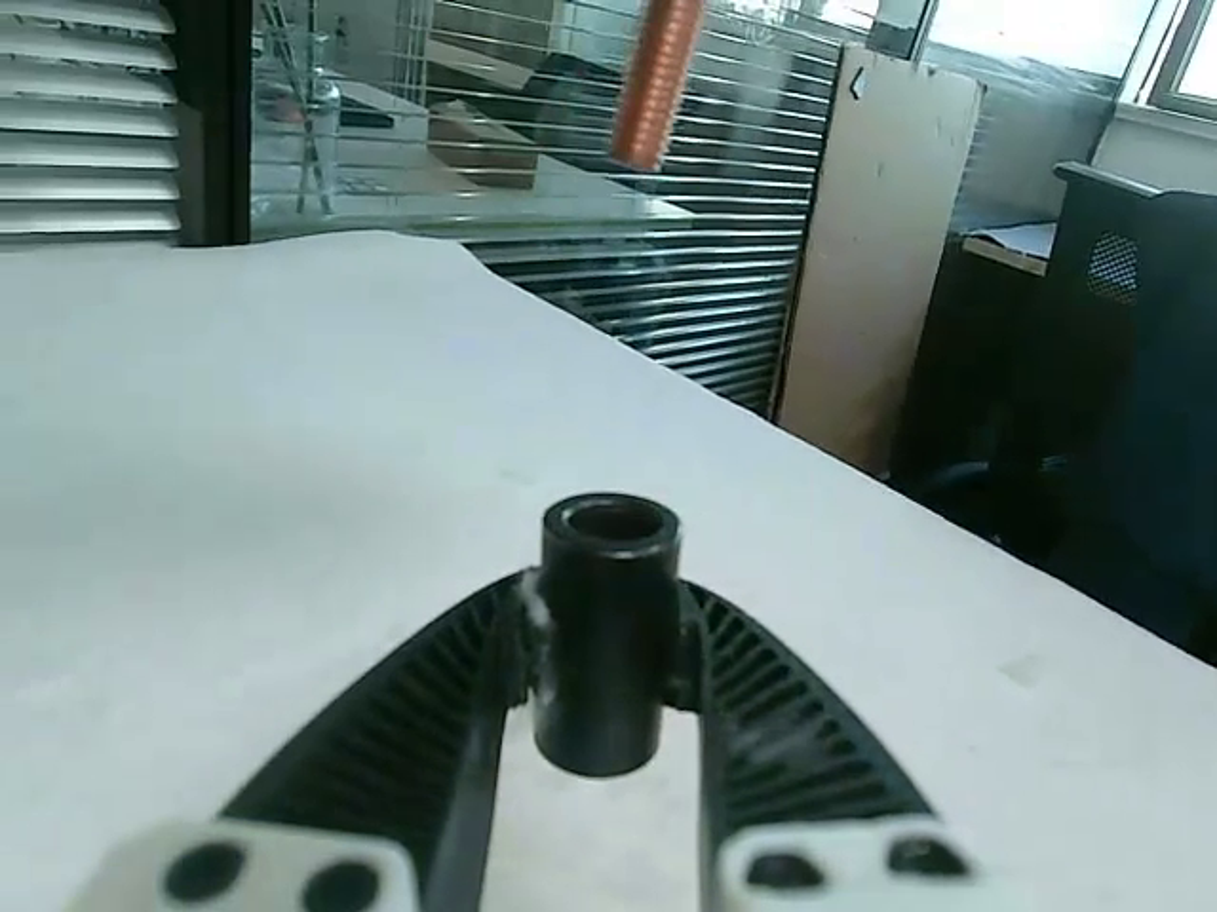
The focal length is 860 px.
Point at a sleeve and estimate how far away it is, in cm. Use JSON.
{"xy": [609, 629], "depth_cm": 11.4}
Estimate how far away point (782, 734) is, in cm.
9.5
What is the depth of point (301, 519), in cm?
36.5
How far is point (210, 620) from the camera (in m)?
0.305
